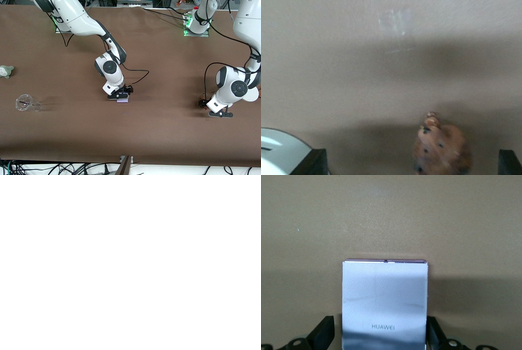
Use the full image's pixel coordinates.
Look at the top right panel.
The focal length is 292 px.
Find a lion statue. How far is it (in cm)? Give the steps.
Pixel: (441, 159)
Edges: (415, 167), (471, 167)
Size in pixels = 471 - 415 = 56 px
True size ≈ 3.3 cm
Depth = focal length × true size / size in pixels = 292 × 3.3 / 56 = 17.2 cm
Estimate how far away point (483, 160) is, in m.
0.21
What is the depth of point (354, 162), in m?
0.22
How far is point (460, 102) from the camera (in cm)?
21.1
